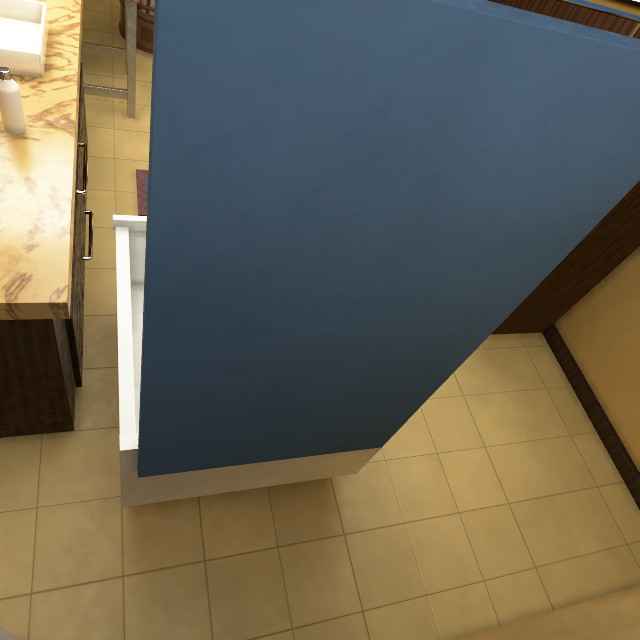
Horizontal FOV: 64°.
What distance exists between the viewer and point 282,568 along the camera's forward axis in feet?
6.829

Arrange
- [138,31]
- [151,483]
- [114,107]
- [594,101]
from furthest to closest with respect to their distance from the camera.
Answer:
[138,31], [114,107], [151,483], [594,101]

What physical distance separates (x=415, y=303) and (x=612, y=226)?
6.373 feet

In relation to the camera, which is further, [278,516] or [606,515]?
[606,515]

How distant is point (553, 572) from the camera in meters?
2.413

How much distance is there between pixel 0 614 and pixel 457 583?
1770 mm

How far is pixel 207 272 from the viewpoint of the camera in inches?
34.44

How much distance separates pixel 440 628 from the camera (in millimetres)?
2122

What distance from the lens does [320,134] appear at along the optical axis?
696mm

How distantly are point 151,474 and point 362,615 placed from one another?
110.1 centimetres

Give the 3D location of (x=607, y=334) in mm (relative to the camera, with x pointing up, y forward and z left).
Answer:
(-84, 2974, -1667)

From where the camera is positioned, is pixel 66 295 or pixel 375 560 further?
pixel 375 560

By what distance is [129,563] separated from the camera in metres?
1.937

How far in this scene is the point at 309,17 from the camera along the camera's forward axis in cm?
56.5

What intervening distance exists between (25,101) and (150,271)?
1.528 metres

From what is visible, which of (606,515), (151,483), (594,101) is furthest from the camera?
(606,515)

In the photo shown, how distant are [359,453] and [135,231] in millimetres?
1307

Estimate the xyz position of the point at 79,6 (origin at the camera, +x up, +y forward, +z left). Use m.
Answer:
(1.458, 2.386, 1.119)

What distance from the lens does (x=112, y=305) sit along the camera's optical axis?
257.0 cm

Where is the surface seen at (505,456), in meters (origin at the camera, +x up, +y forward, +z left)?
(-0.724, 2.722, -0.984)

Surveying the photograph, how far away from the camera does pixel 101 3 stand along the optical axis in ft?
13.778

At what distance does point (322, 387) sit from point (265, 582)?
1119mm
